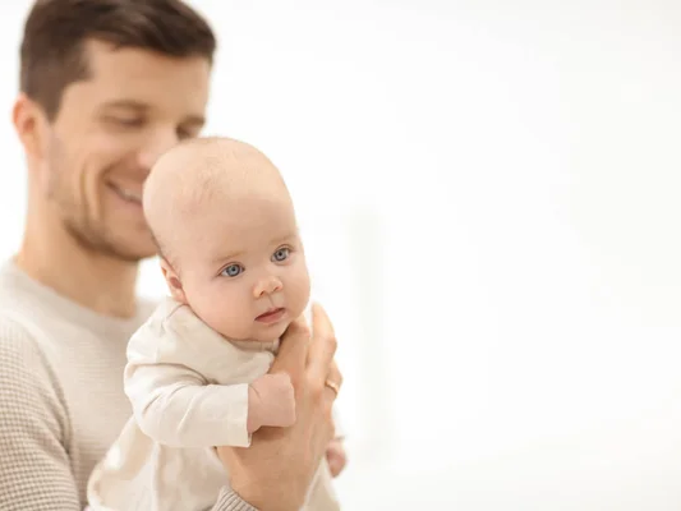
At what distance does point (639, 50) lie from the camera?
2627 millimetres

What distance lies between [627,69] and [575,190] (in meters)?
0.39

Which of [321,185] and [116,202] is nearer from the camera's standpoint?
[116,202]

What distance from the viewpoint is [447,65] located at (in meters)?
2.76

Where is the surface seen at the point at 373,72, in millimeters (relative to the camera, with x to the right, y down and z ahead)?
(105, -578, 2759)

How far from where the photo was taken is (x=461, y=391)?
2.67m

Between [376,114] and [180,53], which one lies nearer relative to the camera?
[180,53]

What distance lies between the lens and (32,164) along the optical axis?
4.36 feet

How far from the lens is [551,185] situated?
8.79 feet

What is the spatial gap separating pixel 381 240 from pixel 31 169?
1.55 m

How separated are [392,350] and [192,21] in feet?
5.44

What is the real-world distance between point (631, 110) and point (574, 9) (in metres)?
0.36

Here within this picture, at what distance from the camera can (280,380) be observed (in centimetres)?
84

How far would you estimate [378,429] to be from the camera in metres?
2.71

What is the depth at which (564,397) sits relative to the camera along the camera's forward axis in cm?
253

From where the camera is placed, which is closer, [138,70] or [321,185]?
[138,70]

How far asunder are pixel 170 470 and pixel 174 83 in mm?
564

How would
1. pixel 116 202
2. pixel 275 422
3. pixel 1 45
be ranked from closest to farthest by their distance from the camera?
pixel 275 422 → pixel 116 202 → pixel 1 45

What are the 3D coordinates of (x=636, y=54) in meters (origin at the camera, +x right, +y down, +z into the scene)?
(0.89, -0.60, 2.63)

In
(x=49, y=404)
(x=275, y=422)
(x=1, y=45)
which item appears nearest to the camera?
(x=275, y=422)

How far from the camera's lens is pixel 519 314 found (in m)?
2.66

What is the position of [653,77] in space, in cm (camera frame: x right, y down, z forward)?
(94, -53, 263)

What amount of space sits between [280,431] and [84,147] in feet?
1.80
